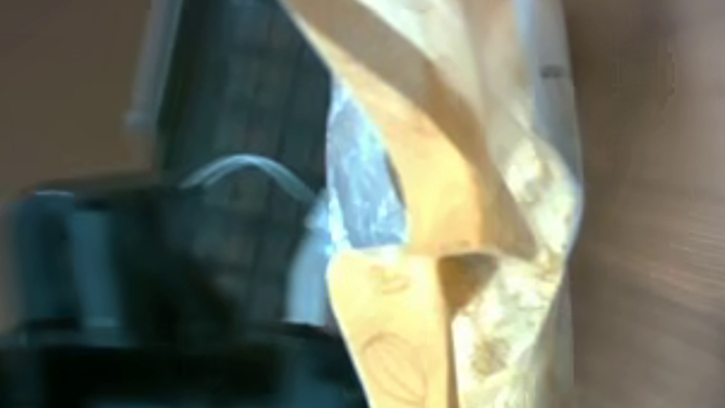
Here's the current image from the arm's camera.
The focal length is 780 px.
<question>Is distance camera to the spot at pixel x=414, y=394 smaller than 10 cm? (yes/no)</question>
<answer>Yes.</answer>
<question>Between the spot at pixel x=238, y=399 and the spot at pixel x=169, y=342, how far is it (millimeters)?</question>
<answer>Around 39 mm, point to point.</answer>
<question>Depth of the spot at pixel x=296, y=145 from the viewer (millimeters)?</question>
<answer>It's 542 mm away.</answer>
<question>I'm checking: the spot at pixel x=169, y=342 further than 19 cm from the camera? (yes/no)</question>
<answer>Yes.</answer>
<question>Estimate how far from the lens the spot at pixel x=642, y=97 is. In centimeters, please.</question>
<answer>Around 45.8 cm.</answer>
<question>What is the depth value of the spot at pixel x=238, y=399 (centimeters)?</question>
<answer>The camera is 30.3 cm from the spot at pixel x=238, y=399.</answer>
